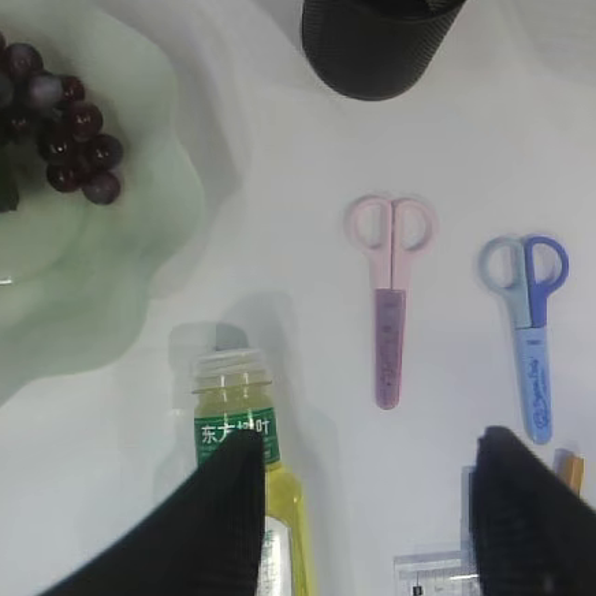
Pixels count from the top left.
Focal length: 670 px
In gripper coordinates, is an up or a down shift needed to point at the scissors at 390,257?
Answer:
down
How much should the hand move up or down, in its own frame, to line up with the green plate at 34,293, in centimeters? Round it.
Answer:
5 cm down
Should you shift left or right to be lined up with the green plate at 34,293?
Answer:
left
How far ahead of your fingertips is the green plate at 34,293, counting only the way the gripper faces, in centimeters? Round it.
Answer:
23 cm
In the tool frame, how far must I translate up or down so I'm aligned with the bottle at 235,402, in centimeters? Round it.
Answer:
9 cm down
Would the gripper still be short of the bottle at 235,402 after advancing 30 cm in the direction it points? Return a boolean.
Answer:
false
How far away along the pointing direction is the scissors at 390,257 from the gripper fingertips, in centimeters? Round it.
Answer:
27 cm
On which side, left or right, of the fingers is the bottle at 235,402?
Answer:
left
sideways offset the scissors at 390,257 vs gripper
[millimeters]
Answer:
14 mm right
